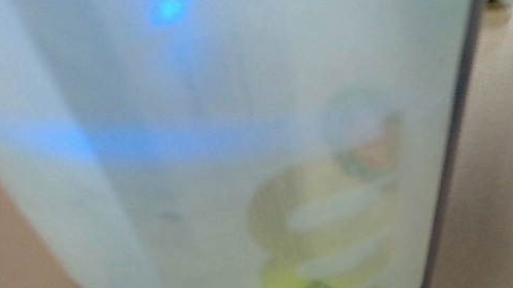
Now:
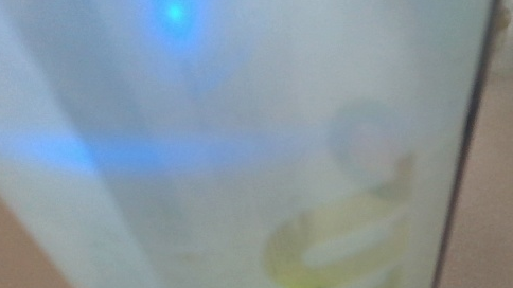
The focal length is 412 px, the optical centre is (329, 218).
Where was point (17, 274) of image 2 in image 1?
[13, 270]
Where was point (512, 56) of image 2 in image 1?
[510, 52]
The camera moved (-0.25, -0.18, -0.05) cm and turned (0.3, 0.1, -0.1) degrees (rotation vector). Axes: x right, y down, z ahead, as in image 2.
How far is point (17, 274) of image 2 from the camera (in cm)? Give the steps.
Same point in image 1: (13, 270)
Lens distortion: small
Without the rotation = (13, 270) rotated by (-0.3, -0.1, 0.1) degrees = (12, 272)
Parallax in x = 12 − 17 = -5 px, too small to triangulate
Estimated depth ≈ 23.4 cm
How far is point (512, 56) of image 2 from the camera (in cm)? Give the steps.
Same point in image 1: (510, 52)
Lens distortion: small
Without the rotation = (510, 52) rotated by (-0.3, -0.1, 0.1) degrees = (509, 55)
Parallax in x = 509 − 512 = -3 px, too small to triangulate
Estimated depth ≈ 40.0 cm
